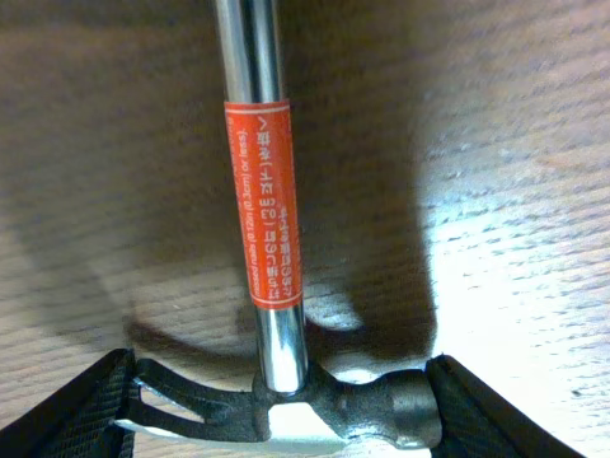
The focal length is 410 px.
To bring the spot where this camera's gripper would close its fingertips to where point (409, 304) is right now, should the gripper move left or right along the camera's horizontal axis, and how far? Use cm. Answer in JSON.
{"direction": "right", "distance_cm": 2.8}

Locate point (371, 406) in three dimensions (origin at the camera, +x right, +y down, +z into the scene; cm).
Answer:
(1.3, 3.6, 8.3)

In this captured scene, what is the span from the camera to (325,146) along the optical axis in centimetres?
7.6

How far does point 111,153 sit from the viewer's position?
76 millimetres

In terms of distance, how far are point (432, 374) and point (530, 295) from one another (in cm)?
3.1

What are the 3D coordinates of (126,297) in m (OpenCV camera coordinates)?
(-0.040, 0.015, 0.090)

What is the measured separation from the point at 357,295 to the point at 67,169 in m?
0.064

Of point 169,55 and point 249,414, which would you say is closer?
point 169,55

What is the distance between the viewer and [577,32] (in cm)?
6.9

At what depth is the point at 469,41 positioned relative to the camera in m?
0.069

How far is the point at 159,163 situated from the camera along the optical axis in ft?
0.252

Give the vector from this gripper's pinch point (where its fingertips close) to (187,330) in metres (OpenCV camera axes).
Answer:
(-0.022, -0.010, 0.000)

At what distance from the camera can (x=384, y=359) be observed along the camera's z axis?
0.330 ft

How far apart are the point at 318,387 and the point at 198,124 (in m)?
0.057

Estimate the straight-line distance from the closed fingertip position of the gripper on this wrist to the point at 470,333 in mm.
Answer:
45

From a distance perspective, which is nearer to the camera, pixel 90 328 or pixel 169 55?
pixel 169 55

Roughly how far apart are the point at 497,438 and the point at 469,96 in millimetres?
55

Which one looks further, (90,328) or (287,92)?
(90,328)

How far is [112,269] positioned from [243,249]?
29mm

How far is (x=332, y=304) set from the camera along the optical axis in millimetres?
93

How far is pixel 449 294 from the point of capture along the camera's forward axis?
0.303 ft

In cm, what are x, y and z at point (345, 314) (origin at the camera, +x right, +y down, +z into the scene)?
(0.9, 1.9, 9.4)

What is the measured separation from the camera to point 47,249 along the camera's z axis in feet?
0.277
